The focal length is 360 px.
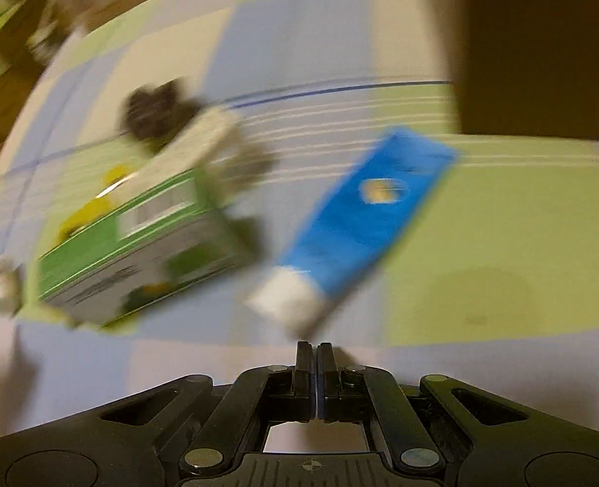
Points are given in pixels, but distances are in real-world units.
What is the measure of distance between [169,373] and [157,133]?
0.548 feet

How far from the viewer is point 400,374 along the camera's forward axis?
0.514 feet

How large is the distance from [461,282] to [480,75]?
106 millimetres

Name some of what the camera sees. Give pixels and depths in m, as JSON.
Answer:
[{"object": "tube", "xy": [357, 223], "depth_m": 0.181}, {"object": "carton", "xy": [130, 247], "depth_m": 0.161}]

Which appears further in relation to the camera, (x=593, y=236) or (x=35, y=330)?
(x=35, y=330)

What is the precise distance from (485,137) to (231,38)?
249mm

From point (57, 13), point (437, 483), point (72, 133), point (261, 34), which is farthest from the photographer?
point (57, 13)

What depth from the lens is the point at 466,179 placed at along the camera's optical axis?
0.190 meters

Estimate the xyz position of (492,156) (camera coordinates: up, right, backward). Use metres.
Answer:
(0.053, 0.112, -0.191)

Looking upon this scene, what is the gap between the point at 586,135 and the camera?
6.74 inches

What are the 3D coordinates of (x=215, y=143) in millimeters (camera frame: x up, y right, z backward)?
(55, -46, -195)

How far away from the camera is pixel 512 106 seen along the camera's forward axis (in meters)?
0.170

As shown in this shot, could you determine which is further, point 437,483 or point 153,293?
point 153,293

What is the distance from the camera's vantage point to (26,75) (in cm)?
82.2

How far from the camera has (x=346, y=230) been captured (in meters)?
0.179

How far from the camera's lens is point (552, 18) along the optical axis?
0.112 metres

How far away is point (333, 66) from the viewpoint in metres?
0.256

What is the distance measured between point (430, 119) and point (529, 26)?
98mm
